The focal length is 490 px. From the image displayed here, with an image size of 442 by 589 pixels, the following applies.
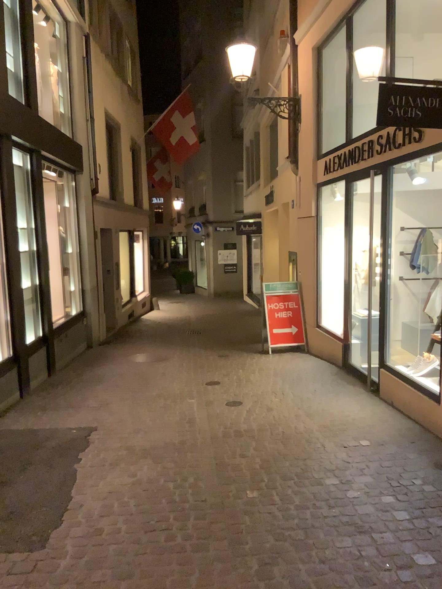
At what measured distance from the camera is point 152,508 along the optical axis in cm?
310

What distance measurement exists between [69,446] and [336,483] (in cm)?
222

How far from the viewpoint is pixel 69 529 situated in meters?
2.88

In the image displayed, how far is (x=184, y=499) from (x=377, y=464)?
1458 mm

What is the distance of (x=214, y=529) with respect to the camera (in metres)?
2.86

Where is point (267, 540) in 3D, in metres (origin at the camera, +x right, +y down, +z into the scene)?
(0.26, 1.40, 2.73)

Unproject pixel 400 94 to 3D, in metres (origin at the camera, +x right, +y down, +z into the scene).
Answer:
(1.29, -1.38, 3.50)

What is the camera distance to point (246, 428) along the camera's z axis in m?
4.53

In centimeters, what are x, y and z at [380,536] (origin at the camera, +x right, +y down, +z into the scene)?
(89, 137, 272)

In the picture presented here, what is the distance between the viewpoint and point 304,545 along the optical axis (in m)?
2.67

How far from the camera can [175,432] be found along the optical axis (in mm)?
4438

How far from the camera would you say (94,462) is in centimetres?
381

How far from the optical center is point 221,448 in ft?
13.3

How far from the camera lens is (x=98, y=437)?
4.34 metres
